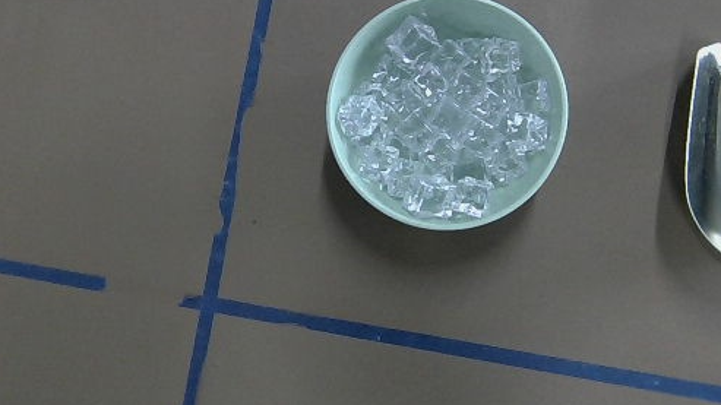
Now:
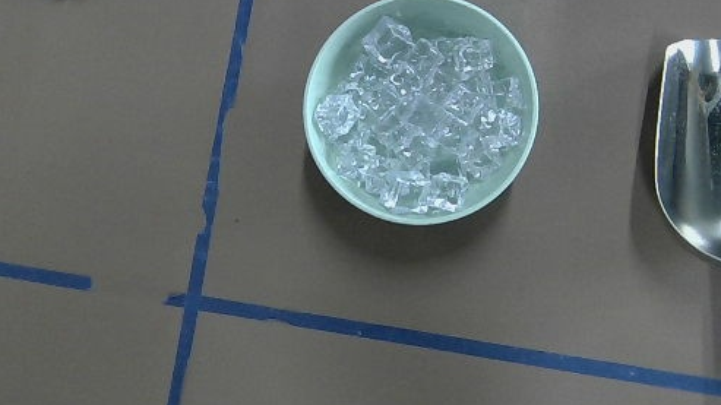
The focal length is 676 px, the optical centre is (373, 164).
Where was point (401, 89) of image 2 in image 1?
[426, 91]
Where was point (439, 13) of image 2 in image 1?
[466, 14]
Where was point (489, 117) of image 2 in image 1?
[515, 121]
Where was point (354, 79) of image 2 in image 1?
[377, 80]
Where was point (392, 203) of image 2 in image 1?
[416, 208]
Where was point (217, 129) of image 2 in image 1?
[235, 128]
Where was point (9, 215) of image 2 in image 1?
[22, 213]
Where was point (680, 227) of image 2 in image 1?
[710, 235]
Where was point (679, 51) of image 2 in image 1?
[710, 55]
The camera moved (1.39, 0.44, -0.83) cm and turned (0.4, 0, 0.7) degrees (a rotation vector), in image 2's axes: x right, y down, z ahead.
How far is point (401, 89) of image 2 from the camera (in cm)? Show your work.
In image 1: (426, 91)
Lens distortion: small
Without the rotation = (426, 91) rotated by (-0.4, 0, -0.7) degrees = (425, 95)
Parallax in x = 425 - 401 = 24 px
Pixels from centre = 425 - 373 = 52 px
Depth = (focal length * move right - pixels from centre * move ahead) / parallax = (676 * 1.39 - 52 * (-0.83)) / 24 = (939.64 - (-43.16)) / 24 = 982.8 / 24 = 40.9 cm
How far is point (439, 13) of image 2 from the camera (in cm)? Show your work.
In image 1: (466, 14)
Lens distortion: small
Without the rotation = (466, 14) rotated by (-0.4, 0, -0.7) degrees = (464, 18)
Parallax in x = 464 - 439 = 25 px
Pixels from centre = 464 - 373 = 91 px
Depth = (focal length * move right - pixels from centre * move ahead) / parallax = (676 * 1.39 - 91 * (-0.83)) / 25 = (939.64 - (-75.53)) / 25 = 1015.17 / 25 = 40.6 cm
